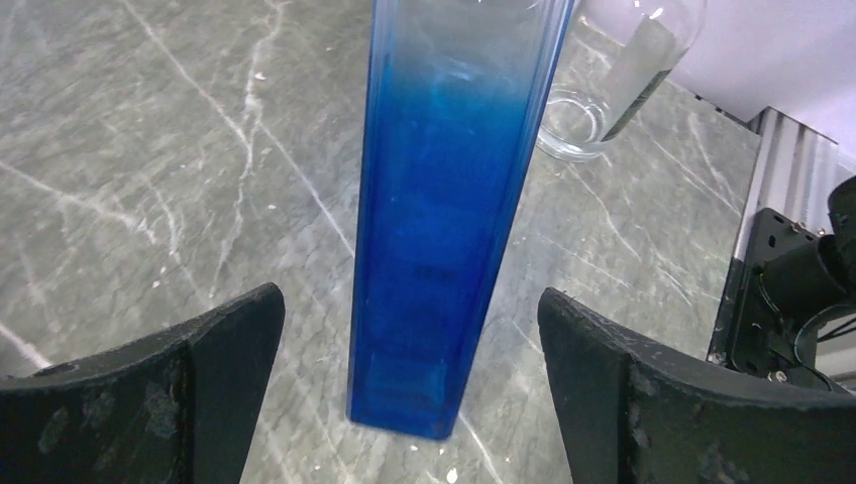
Would the gripper have to move left or right to meet the brown label at 652,86?
=> Right.
Quick one: depth of the brown label at 652,86? Report lengths in cm.
=> About 34.5 centimetres.
